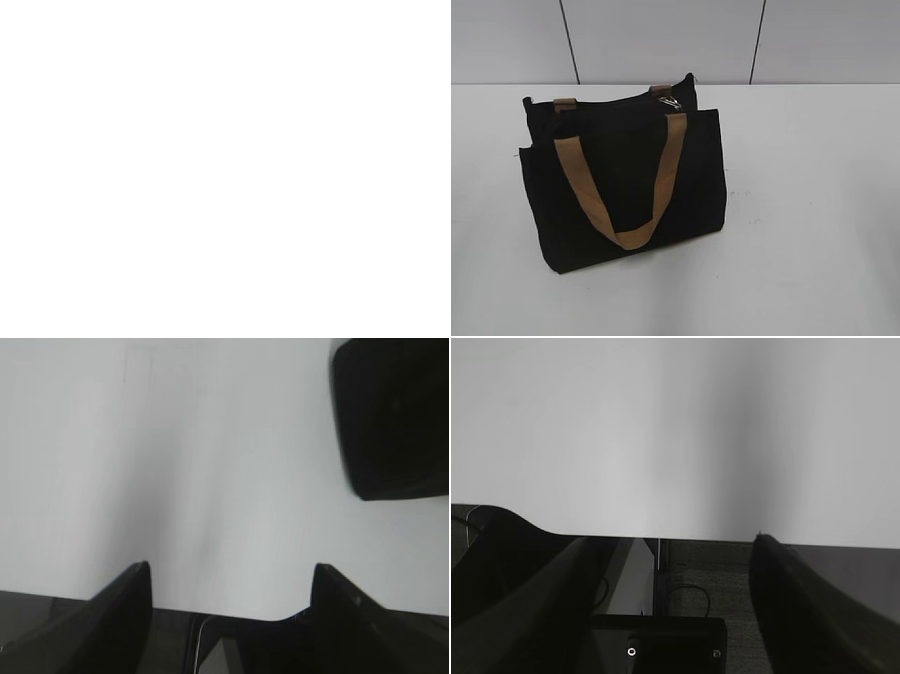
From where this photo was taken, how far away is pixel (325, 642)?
Approx. 104 mm
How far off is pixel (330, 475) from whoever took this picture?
Approx. 352 mm
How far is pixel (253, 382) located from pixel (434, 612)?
Approx. 291 mm
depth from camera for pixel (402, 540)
Approx. 346 mm
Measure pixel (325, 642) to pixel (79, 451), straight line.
Approx. 312 mm
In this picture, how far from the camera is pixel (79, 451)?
Approx. 346 mm
